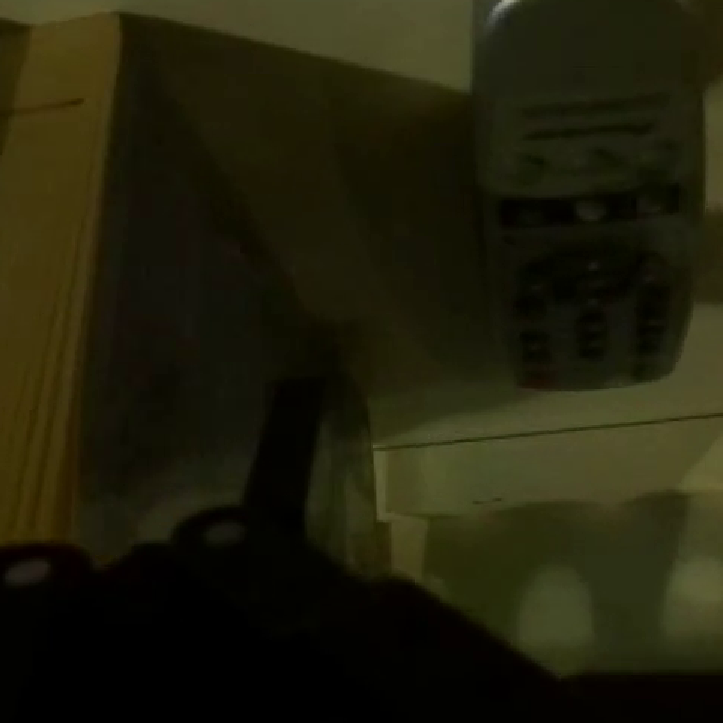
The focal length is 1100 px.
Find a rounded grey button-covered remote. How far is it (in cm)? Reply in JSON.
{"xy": [588, 149], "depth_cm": 19.9}
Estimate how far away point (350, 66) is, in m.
0.213
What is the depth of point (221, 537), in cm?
11.4
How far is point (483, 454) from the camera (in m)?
0.369
